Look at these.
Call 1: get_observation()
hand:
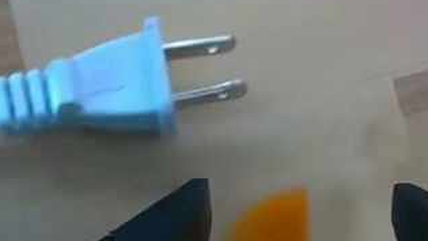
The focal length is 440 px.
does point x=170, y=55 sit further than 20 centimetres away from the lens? No
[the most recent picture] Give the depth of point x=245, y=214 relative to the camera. About 10.4 centimetres
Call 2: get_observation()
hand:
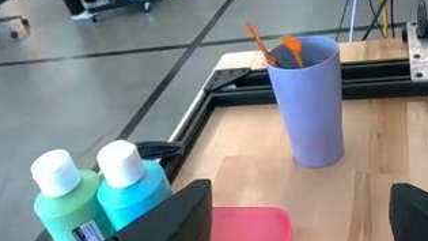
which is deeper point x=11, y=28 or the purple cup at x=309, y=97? Point x=11, y=28
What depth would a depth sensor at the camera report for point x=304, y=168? About 49.4 centimetres
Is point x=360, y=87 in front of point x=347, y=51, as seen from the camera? Yes
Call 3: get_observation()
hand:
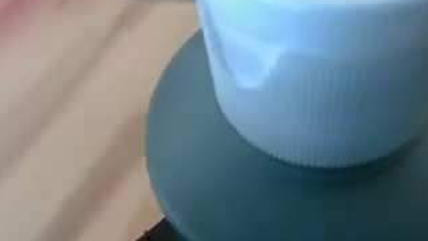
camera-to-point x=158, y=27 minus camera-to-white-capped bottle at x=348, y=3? About 31.8 centimetres
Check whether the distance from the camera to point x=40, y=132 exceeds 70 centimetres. No
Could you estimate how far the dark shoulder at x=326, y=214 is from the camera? About 5.4 centimetres
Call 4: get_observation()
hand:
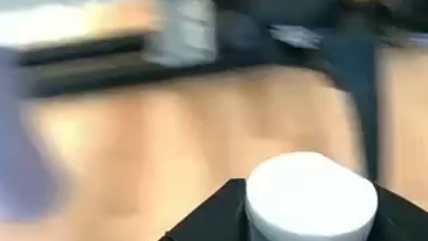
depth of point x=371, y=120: About 17.8 centimetres
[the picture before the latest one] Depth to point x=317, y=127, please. About 5.0 centimetres
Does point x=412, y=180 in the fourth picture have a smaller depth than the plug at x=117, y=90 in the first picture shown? No
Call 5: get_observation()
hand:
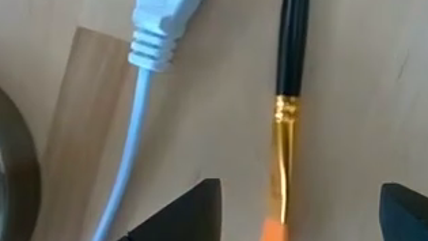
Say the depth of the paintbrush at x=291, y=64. About 13.8 centimetres
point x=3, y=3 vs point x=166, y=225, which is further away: Point x=3, y=3
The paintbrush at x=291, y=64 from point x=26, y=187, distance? About 10.1 centimetres
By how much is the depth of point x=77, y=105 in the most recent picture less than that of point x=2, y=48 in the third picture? 19.9 centimetres
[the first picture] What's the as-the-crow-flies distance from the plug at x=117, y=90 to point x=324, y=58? About 5.5 centimetres
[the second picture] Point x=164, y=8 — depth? About 404.5 centimetres
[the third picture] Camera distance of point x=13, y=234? About 25.7 centimetres
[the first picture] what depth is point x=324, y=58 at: About 11.3 centimetres
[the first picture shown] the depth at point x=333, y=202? About 10.8 centimetres
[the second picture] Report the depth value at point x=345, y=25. About 284.9 centimetres
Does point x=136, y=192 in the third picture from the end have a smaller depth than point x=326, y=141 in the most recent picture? No
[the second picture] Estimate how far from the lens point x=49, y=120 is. About 277.6 centimetres
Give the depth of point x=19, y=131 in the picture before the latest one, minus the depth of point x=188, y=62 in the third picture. 24.5 centimetres
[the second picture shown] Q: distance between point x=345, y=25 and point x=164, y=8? About 181.1 centimetres
